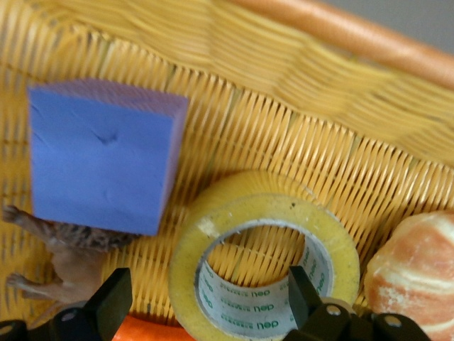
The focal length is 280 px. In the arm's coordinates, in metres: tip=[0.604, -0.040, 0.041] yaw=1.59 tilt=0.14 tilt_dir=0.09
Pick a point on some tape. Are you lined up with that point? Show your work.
Tape: pixel (216, 309)
Spot straight below the gripper: (212, 243)
Gap right in the picture ≈ 0.002 m
Gap up in the picture ≈ -0.032 m
Picture right, in the arm's axes = (cos(yaw), sin(yaw)) = (cos(1.59), sin(1.59)) = (-0.019, 1.000)
Picture up, in the arm's axes = (-sin(yaw), cos(yaw)) = (-1.000, -0.019)
Move = gap right * picture right + gap up * picture up = 0.002 * (-0.019, 1.000) + (-0.032) * (-1.000, -0.019) = (0.032, 0.003) m
Target = tip + move = (0.604, -0.040) + (0.032, 0.003) = (0.636, -0.037) m
Distance to move = sqrt(0.032^2 + 0.003^2) = 0.032 m
Lined up (within 0.02 m)? 0.032 >= 0.02, so no
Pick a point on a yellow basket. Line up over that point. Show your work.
Yellow basket: pixel (349, 115)
Spot straight below the gripper: (212, 243)
Gap right in the picture ≈ 0.081 m
Gap up in the picture ≈ 0.089 m
Picture right, in the arm's axes = (cos(yaw), sin(yaw)) = (cos(1.59), sin(1.59)) = (-0.019, 1.000)
Picture up, in the arm's axes = (-sin(yaw), cos(yaw)) = (-1.000, -0.019)
Move = gap right * picture right + gap up * picture up = 0.081 * (-0.019, 1.000) + 0.089 * (-1.000, -0.019) = (-0.091, 0.079) m
Target = tip + move = (0.604, -0.040) + (-0.091, 0.079) = (0.513, 0.039) m
Distance to move = sqrt((-0.091)^2 + 0.079^2) = 0.121 m
Lined up to begin with (within 0.02 m)? 0.121 >= 0.02, so no
